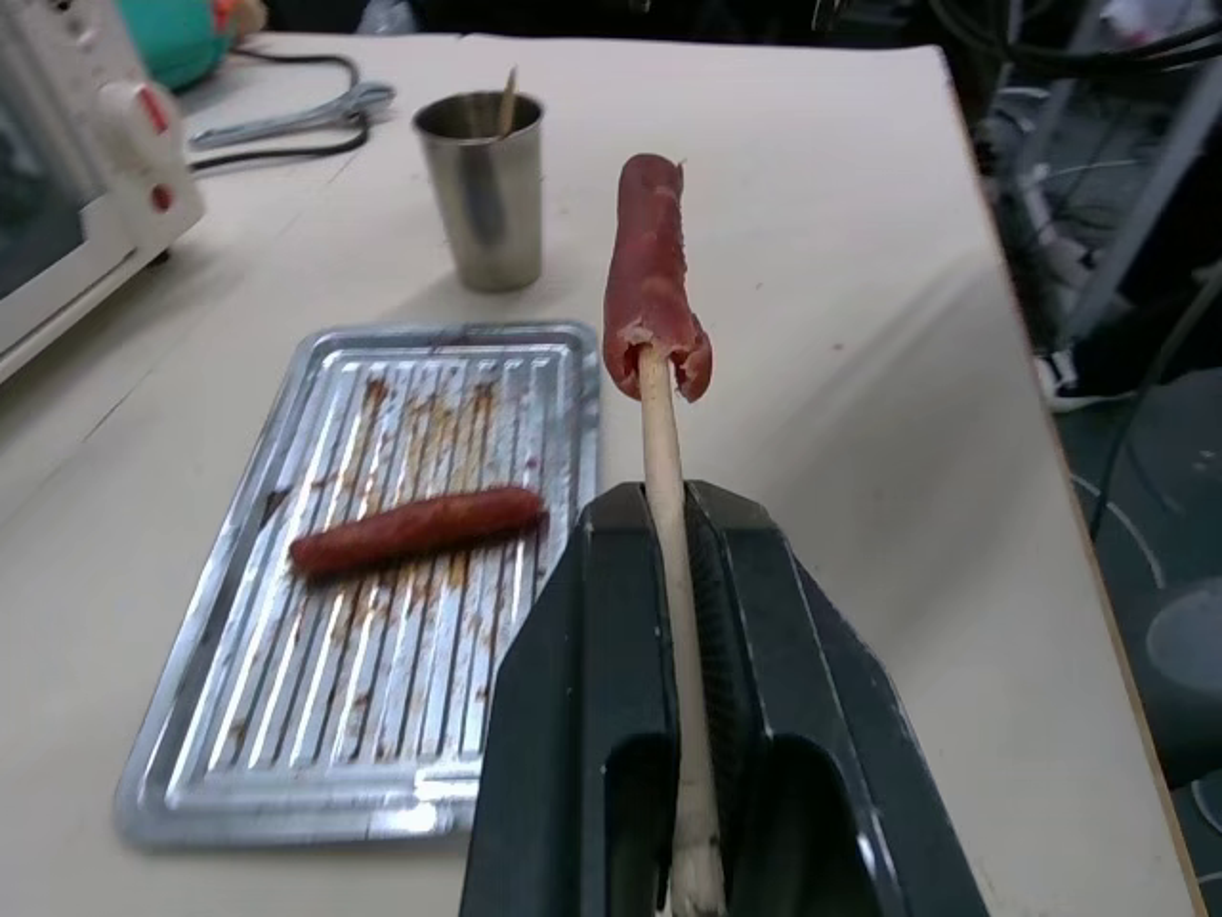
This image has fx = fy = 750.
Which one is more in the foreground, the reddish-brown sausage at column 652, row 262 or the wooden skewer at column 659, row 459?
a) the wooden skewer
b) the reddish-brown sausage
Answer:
a
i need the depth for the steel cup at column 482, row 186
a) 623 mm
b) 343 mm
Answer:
b
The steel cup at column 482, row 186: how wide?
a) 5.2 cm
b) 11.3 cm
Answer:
a
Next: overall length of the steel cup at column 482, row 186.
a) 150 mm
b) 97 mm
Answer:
b
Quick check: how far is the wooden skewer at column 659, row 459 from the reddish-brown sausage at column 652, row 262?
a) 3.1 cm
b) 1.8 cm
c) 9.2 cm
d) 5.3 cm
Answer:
d
